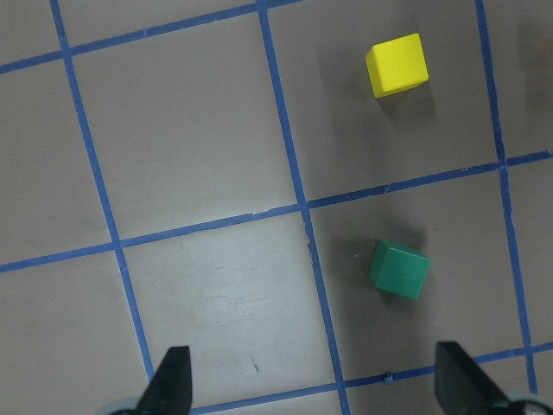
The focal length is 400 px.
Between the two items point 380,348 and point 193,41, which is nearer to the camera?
point 193,41

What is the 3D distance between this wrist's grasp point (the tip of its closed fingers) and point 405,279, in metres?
0.320

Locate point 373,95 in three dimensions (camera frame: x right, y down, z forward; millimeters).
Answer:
(110, -131, 470)

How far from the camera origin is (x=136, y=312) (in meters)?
0.514

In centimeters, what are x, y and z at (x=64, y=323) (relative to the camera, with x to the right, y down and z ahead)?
(-28.1, 15.2, 51.9)

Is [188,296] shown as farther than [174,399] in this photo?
Yes

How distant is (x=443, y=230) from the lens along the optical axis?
48.7cm

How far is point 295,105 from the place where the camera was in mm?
475

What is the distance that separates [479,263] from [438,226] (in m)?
0.069

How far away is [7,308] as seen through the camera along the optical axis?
519mm

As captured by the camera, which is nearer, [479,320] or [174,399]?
[174,399]

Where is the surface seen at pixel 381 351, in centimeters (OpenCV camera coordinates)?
(12.9, 18.4, 50.9)

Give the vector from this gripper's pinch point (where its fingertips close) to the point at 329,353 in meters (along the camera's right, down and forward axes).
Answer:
(0.051, 0.129, 0.351)

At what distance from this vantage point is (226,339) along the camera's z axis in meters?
0.514

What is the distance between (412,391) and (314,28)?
46.7 centimetres

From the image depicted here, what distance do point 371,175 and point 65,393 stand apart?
492 millimetres

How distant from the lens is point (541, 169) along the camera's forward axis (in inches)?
18.67

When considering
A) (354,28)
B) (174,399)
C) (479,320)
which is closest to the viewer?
(174,399)

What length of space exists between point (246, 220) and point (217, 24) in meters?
0.233

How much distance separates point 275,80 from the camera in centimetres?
47.2

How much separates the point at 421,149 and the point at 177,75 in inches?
11.92

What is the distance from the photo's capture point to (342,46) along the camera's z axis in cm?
46.5

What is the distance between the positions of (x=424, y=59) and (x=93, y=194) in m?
0.415

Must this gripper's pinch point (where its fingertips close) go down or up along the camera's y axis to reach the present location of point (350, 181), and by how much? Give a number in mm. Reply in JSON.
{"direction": "up", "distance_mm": 88}

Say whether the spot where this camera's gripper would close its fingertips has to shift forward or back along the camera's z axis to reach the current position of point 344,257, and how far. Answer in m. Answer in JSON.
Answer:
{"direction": "forward", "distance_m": 0.335}

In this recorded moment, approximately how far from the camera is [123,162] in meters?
0.490

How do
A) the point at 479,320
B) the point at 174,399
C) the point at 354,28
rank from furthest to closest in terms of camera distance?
the point at 479,320 → the point at 354,28 → the point at 174,399
